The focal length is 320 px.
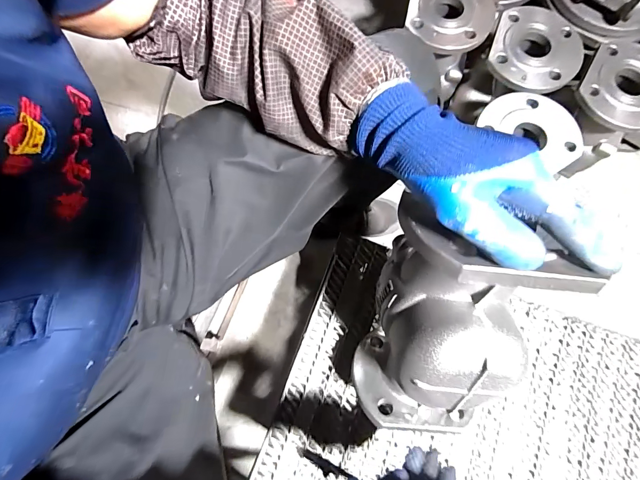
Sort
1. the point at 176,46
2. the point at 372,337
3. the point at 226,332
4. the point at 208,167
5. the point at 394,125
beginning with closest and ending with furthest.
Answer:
1. the point at 394,125
2. the point at 176,46
3. the point at 208,167
4. the point at 372,337
5. the point at 226,332

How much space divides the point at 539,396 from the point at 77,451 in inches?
23.01

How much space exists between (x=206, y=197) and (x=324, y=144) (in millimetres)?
134

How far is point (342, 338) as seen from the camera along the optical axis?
50.1cm

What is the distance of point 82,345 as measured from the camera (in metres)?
0.201

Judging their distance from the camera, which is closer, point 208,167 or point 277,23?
point 277,23

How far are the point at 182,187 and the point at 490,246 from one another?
281mm

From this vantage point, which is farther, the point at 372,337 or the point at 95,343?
the point at 372,337

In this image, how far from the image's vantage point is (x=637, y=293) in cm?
69.5

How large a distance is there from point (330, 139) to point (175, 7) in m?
0.131

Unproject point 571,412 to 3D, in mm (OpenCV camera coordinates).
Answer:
(372, 256, 473)

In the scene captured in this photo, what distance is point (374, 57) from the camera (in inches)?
7.69

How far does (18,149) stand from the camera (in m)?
0.152

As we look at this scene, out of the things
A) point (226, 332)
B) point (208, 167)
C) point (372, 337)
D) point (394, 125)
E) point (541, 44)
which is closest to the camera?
point (394, 125)

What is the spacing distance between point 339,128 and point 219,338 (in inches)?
22.72

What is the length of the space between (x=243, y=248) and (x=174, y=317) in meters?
0.106

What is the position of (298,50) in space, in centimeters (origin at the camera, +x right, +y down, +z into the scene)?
(-1.5, -12.7, 21.3)

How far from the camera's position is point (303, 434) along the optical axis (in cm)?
47.4

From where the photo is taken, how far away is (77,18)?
0.614 ft

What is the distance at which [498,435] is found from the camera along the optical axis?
471 mm

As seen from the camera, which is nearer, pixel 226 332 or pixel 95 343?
pixel 95 343

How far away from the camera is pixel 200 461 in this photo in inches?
13.77

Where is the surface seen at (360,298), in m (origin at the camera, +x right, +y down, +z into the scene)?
(0.065, 0.094, 0.513)
